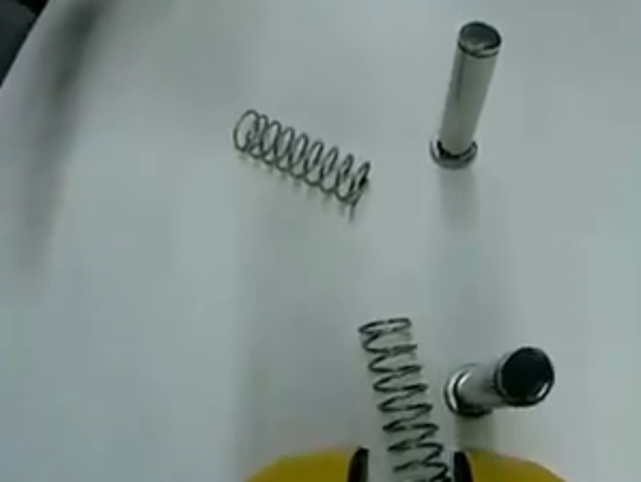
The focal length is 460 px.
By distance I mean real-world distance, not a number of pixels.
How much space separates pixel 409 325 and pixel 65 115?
189mm

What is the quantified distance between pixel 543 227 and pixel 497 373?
0.085 meters

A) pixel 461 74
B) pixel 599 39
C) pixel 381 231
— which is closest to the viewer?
pixel 461 74

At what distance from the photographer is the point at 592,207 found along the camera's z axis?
144 mm

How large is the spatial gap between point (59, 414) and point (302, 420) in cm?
9.6

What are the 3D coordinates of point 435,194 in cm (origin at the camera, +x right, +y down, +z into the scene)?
(4.0, -1.6, 15.4)

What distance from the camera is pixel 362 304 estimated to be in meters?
0.143

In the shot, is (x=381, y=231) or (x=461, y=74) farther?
(x=381, y=231)

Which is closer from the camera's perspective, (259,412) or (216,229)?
(259,412)

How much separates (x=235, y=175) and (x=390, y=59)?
0.080m

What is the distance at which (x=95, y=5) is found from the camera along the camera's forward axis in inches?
9.09

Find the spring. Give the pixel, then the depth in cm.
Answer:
(403, 397), 13.1 cm

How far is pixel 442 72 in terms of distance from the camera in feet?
0.570

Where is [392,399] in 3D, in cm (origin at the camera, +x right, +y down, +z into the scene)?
(2.1, 4.8, 13.1)

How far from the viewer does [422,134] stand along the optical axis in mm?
163

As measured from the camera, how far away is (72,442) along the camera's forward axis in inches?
5.46

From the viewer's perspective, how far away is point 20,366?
0.152 m

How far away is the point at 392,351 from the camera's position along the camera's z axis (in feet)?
0.447
